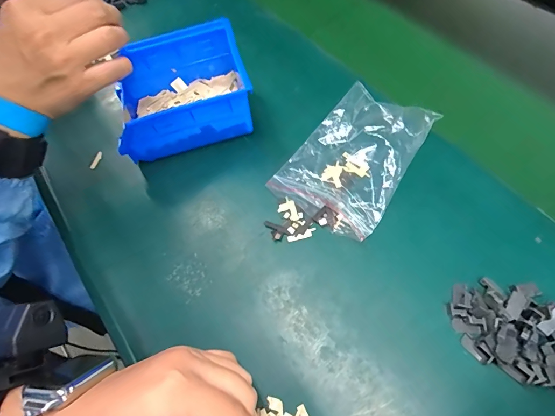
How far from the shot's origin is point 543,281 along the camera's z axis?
0.919ft

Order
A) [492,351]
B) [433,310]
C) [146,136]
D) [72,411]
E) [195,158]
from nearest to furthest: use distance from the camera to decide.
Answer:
[72,411]
[492,351]
[433,310]
[146,136]
[195,158]

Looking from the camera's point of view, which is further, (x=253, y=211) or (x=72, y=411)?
(x=253, y=211)

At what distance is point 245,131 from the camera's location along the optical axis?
14.32 inches

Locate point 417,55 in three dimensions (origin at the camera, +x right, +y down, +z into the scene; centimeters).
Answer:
(45.5, -49.5, 110.5)

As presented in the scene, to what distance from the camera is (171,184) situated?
1.197 ft

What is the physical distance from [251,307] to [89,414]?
13.5cm

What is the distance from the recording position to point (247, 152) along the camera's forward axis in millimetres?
361

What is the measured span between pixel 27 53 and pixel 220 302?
9.29 inches

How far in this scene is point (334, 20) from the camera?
3.182 ft

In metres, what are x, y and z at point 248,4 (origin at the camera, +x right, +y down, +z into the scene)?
(-0.042, -0.300, 0.499)

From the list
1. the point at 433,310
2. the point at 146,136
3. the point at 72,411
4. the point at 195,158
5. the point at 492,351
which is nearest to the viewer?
the point at 72,411

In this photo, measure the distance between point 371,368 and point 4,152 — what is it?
30.8cm

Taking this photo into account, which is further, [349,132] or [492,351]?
[349,132]

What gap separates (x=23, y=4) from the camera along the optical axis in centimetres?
24.3

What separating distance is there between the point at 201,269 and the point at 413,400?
7.66 inches

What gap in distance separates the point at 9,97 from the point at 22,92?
0.02 metres

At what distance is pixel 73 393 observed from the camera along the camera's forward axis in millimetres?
196

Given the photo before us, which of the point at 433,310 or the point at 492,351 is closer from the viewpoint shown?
the point at 492,351

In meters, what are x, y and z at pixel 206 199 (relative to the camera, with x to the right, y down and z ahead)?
(-0.072, -0.009, 0.350)

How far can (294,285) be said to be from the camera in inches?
11.55

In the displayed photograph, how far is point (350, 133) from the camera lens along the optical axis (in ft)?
1.17

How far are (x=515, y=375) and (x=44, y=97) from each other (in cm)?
40.3
